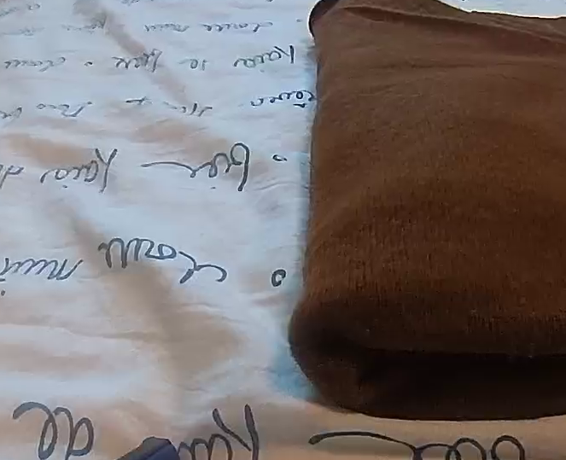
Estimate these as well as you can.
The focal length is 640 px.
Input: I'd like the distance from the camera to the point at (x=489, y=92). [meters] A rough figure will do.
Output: 0.21
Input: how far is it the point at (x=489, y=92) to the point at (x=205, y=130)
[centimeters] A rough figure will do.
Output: 12
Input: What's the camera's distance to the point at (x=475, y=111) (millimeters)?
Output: 190
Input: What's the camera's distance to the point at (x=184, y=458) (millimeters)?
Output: 144
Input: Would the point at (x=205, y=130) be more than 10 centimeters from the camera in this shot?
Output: Yes.
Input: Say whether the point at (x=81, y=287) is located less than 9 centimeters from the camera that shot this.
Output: No.
